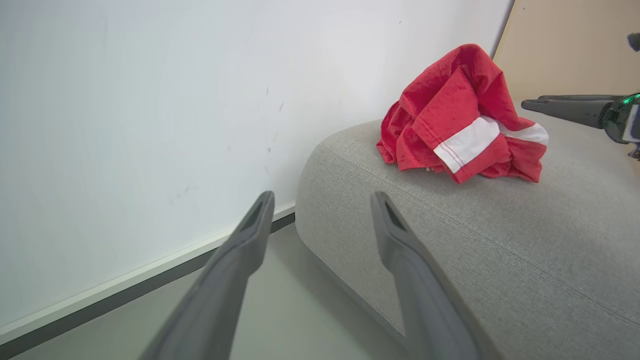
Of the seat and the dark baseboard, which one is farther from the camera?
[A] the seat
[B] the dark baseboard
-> [B]
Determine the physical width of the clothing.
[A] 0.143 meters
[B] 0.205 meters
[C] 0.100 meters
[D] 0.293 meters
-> [B]
